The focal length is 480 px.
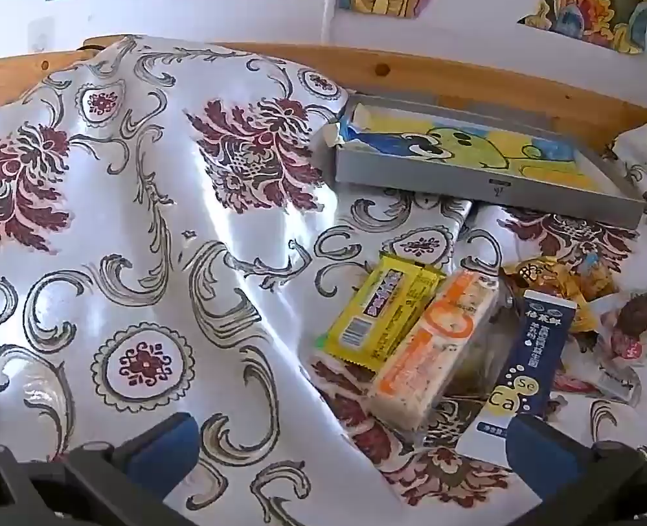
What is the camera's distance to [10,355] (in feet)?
0.749

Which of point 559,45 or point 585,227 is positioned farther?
point 559,45

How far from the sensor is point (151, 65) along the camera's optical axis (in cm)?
48.9

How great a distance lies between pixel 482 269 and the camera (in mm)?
394

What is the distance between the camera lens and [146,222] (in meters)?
0.373

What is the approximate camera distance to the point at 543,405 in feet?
0.860

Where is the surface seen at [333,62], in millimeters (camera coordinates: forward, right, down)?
(663, 12, -295)

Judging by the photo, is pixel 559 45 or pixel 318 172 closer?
pixel 318 172

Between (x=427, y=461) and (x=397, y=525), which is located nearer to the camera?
(x=397, y=525)

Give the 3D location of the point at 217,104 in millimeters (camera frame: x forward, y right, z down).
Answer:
(494, -115, -173)

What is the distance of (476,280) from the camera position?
0.323m

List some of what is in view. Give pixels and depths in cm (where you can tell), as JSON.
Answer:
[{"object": "cartoon drawing", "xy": [486, 162]}, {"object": "floral white-and-maroon bedspread", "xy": [89, 273], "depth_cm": 31.8}, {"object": "wooden bed rail", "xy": [414, 67], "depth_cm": 65.4}]

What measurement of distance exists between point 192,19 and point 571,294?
2.314 feet

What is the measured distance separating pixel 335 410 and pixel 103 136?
0.353 metres

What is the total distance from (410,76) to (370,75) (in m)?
0.059

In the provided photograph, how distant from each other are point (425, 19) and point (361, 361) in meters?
0.595

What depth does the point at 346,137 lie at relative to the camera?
0.528 metres

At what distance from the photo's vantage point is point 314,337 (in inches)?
13.47
